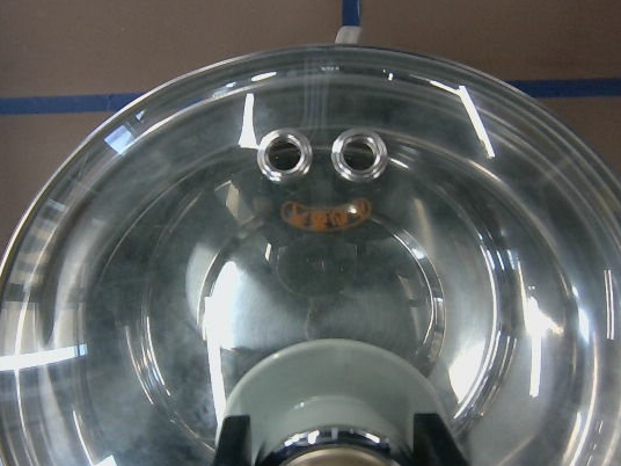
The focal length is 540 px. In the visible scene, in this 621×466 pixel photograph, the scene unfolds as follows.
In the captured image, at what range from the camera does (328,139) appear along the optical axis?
200 millimetres

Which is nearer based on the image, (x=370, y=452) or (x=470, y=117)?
(x=370, y=452)

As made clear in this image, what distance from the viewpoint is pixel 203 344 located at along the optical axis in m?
0.24

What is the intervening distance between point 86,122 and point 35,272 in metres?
0.16

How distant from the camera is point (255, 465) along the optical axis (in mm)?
140

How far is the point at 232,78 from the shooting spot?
181 mm

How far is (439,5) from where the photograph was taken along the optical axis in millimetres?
302

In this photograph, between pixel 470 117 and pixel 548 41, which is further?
pixel 548 41

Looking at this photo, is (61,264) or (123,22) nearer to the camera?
(61,264)

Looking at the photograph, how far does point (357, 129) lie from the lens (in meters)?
0.20

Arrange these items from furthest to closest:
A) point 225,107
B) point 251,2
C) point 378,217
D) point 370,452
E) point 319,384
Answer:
1. point 251,2
2. point 378,217
3. point 225,107
4. point 319,384
5. point 370,452

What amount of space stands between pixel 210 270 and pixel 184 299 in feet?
0.06

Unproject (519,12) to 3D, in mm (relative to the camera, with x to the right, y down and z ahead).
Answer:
(116, -123, 302)

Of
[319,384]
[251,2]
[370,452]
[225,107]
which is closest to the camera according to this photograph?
[370,452]

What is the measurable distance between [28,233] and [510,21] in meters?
0.27

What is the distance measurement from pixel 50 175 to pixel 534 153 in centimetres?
27.0

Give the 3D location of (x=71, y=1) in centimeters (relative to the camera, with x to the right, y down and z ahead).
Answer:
(-13.6, -13.1, 30.2)

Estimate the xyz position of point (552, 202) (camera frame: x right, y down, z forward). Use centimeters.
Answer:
(8.6, -1.1, 19.3)

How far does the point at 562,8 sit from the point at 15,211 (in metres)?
0.34

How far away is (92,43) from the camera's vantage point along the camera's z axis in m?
0.31

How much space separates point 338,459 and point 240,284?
0.11 metres

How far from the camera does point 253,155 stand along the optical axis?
20.2cm

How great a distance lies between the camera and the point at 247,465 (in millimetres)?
140
